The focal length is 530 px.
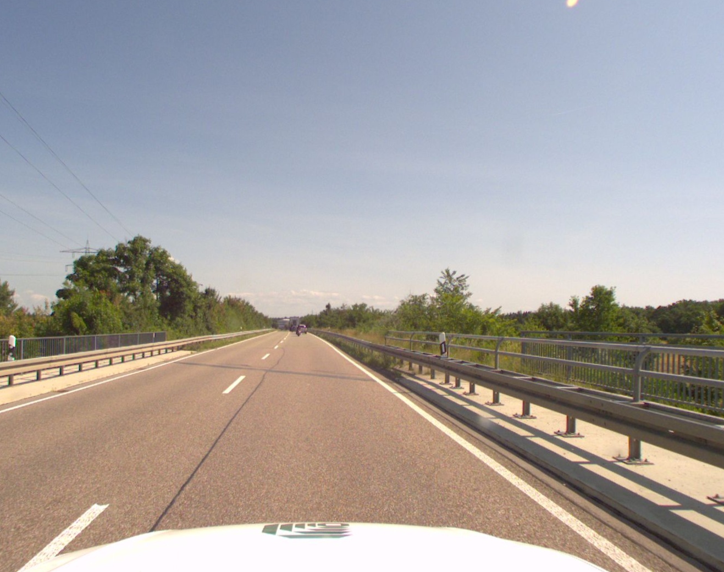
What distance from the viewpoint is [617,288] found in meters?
52.0

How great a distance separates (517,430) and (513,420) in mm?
910

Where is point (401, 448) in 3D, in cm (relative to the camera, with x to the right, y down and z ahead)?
(44, 198, 657)

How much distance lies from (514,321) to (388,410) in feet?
73.6

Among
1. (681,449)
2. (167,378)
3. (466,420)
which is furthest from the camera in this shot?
(167,378)

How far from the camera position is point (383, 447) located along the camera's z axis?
6611mm

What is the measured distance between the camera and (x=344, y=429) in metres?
7.62

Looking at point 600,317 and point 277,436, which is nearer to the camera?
point 277,436

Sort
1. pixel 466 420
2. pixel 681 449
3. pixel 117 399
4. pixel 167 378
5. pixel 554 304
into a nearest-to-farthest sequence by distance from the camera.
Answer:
pixel 681 449
pixel 466 420
pixel 117 399
pixel 167 378
pixel 554 304

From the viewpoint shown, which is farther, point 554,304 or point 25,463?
point 554,304

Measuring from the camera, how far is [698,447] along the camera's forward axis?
14.5 feet

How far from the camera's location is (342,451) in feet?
20.9

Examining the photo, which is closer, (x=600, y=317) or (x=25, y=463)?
(x=25, y=463)

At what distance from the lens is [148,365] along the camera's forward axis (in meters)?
19.7

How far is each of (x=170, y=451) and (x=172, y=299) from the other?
131 ft

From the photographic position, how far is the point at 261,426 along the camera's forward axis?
7.80 m

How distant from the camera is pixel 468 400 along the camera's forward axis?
10204 millimetres

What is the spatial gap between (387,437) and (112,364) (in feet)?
47.8

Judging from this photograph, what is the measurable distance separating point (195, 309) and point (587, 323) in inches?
1520

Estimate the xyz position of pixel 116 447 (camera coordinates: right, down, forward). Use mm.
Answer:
(-3124, 2010, 6299)

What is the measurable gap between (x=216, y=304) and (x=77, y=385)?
4883 cm

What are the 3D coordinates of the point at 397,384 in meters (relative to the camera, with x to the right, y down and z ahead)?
(0.79, 2.46, 13.41)

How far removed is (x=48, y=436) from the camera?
6.95 metres
